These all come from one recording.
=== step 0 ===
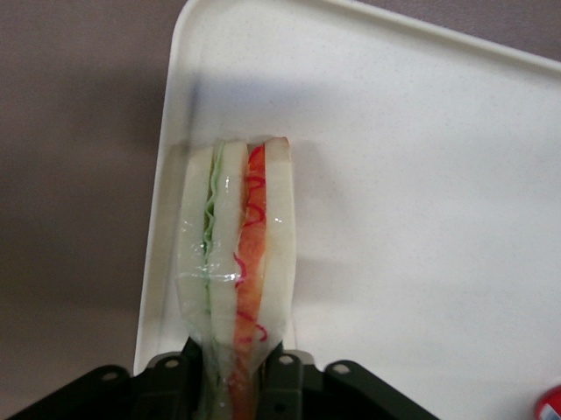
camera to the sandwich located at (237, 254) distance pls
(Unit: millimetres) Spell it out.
one hundred thirty millimetres
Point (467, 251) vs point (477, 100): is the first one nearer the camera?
nope
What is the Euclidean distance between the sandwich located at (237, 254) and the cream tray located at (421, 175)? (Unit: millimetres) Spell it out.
one hundred five millimetres
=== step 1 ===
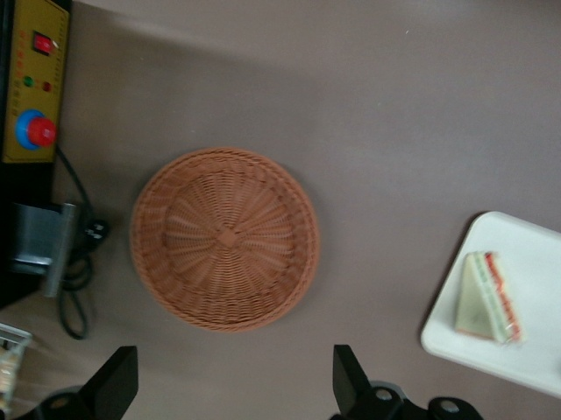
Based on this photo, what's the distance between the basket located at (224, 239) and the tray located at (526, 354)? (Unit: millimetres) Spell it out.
five hundred fifty-six millimetres
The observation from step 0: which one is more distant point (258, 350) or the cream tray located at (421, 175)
the cream tray located at (421, 175)
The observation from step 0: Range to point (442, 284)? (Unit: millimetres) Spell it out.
one hundred ninety-seven millimetres
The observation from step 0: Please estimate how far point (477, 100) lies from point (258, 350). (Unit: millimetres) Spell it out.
one hundred forty-nine millimetres
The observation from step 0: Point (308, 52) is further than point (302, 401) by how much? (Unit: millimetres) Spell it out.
sixty-one millimetres
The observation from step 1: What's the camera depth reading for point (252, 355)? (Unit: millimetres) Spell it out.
six hundred seven millimetres
